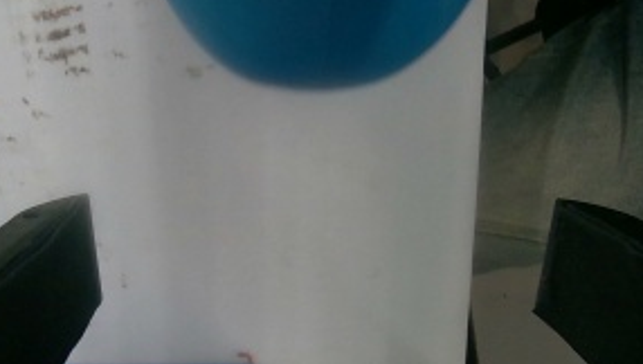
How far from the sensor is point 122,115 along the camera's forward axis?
10.87 inches

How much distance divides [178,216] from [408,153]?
143mm

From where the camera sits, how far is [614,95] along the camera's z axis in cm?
41.4

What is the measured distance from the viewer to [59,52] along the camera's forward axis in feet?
0.868

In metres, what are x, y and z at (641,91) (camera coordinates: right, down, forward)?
(0.248, -0.071, 0.409)

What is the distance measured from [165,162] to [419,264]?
0.168m

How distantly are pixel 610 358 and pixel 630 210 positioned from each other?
1.274 feet

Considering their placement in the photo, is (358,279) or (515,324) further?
(515,324)

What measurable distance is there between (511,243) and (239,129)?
0.893 feet

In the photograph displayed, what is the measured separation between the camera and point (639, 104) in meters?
0.408

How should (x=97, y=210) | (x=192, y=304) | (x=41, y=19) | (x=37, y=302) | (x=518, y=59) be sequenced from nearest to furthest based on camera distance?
1. (x=37, y=302)
2. (x=41, y=19)
3. (x=97, y=210)
4. (x=192, y=304)
5. (x=518, y=59)

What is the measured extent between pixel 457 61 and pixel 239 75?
122mm

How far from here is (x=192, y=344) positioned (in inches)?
12.53

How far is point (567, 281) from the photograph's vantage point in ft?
0.298

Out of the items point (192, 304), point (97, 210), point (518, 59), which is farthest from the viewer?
point (518, 59)

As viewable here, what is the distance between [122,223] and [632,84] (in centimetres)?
40.1

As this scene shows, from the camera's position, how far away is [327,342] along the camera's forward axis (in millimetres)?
323

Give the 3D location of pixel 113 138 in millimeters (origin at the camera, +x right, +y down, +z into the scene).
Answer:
(-124, -26, 279)

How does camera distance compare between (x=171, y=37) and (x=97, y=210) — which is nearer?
(x=171, y=37)

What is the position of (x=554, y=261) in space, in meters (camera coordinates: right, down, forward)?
(0.042, 0.015, 0.094)

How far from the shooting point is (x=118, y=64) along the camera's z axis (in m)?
0.269

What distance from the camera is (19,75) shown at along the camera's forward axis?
26.6 cm

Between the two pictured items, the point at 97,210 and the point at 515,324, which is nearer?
the point at 97,210
